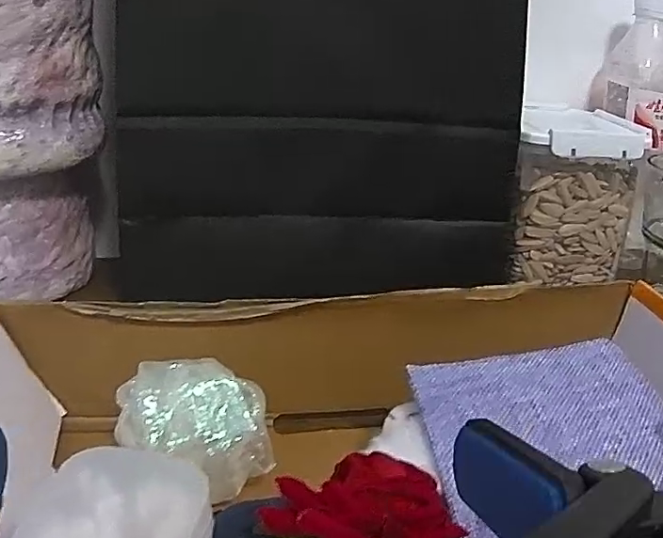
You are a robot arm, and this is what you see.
- the point at (253, 222) depth value (centimetres): 43.9
- the point at (412, 304) depth estimate (centimetres): 32.9
- the point at (163, 55) camera distance (centimetres): 39.6
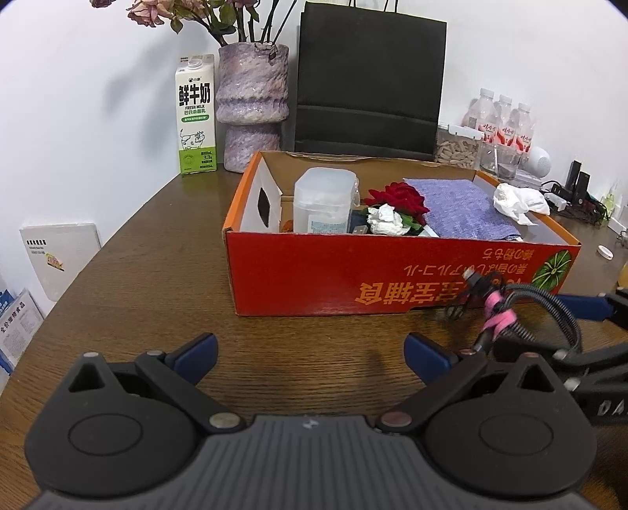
- the point at (327, 125) depth value (centimetres): 46.6
- the point at (514, 92) depth estimate (centimetres): 49.5
- the point at (379, 250) camera distance (centimetres): 18.1
